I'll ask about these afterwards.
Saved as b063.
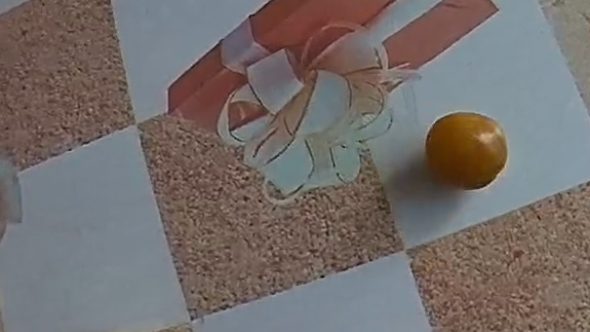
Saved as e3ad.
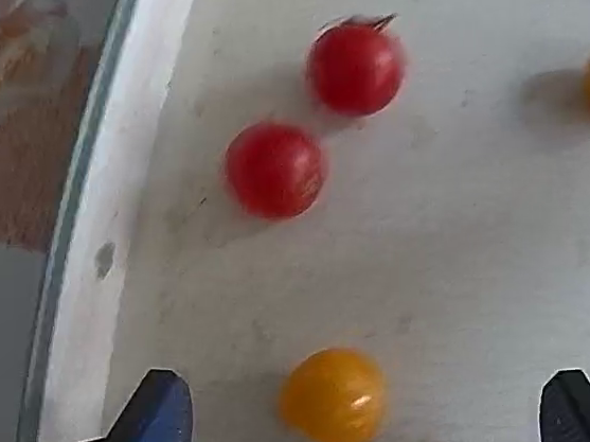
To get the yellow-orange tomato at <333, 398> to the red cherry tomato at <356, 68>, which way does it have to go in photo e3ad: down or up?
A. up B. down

A

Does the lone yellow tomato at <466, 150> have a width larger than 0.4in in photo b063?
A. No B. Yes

B

